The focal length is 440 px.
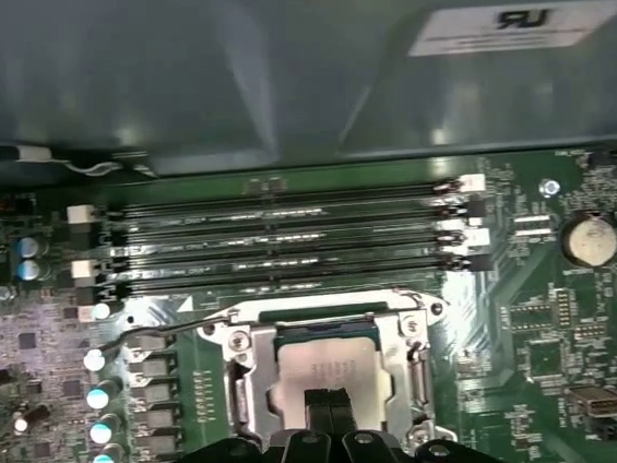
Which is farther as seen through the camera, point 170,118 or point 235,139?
point 235,139

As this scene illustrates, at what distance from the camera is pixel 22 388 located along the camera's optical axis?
0.173 meters

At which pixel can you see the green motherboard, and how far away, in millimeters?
[533, 333], 183 millimeters

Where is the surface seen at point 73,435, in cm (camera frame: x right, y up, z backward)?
(-9.6, -8.4, -17.3)

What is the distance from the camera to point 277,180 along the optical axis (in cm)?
17.7

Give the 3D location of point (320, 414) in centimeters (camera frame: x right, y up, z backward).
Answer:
(0.4, -5.7, -13.3)

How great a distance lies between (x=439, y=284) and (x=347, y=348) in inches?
1.86

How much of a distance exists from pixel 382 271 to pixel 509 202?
0.201 feet

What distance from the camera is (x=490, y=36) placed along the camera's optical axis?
0.073 meters

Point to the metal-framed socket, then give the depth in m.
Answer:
(423, 365), 0.174 m

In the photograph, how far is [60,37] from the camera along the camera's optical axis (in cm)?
6.8

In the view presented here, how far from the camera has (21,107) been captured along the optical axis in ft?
0.316

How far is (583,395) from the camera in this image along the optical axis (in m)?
0.176

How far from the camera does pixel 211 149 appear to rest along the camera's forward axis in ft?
0.493

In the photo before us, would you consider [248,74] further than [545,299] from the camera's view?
No

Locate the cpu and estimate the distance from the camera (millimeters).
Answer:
[324, 363], 170 millimeters

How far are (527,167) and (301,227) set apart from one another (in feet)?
0.324

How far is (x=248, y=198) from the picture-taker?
0.176m

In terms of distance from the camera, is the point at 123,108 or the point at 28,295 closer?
the point at 123,108

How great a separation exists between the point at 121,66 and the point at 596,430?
0.218m
